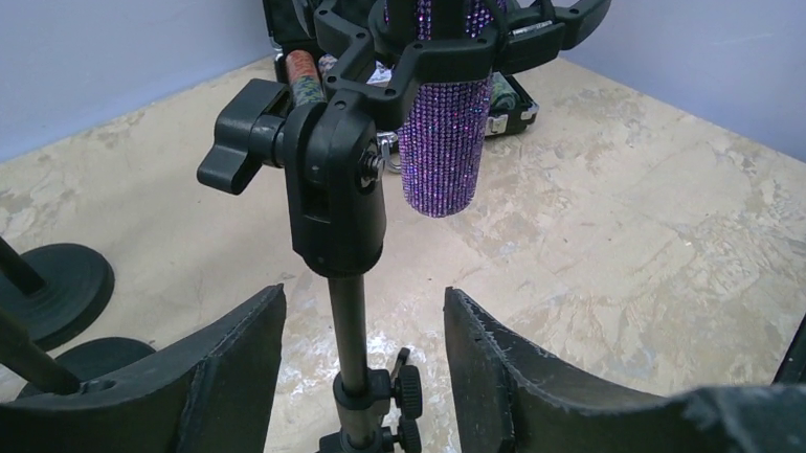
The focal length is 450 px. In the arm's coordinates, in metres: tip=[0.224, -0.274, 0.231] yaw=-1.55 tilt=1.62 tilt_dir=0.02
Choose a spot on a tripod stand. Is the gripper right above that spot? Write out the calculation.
Tripod stand: pixel (323, 149)
Where the gripper would land: (368, 365)
Gap right in the image ≈ -0.005 m
Gap up in the image ≈ -0.009 m (measured in the arm's xy plane; from this camera angle, the point appears above the landing spot)
Image right, in the arm's axes = (cos(yaw), sin(yaw)) = (cos(-1.55), sin(-1.55)) = (0.021, -1.000)
Image up, in the arm's axes = (-sin(yaw), cos(yaw)) = (1.000, 0.021)
Move = gap right · image right + gap up · image up = -0.005 · (0.021, -1.000) + (-0.009) · (1.000, 0.021) = (-0.009, 0.005) m
Target = tip + move = (0.224, -0.274) + (-0.009, 0.005) = (0.215, -0.269) m
Length of the move = √((-0.009)² + 0.005²) = 0.010 m
Lined up (within 0.02 m)? 0.010 < 0.02, so yes
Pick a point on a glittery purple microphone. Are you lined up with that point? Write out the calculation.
Glittery purple microphone: pixel (444, 130)
Where the gripper would land: (368, 365)
Gap right in the image ≈ 0.030 m
Gap up in the image ≈ 0.060 m
Image right, in the arm's axes = (cos(yaw), sin(yaw)) = (cos(-1.55), sin(-1.55)) = (0.021, -1.000)
Image up, in the arm's axes = (-sin(yaw), cos(yaw)) = (1.000, 0.021)
Move = gap right · image right + gap up · image up = 0.030 · (0.021, -1.000) + 0.060 · (1.000, 0.021) = (0.061, -0.029) m
Target = tip + move = (0.224, -0.274) + (0.061, -0.029) = (0.285, -0.303) m
Length of the move = √(0.061² + (-0.029)²) = 0.068 m
Lined up (within 0.02 m)? 0.068 ≥ 0.02, so no
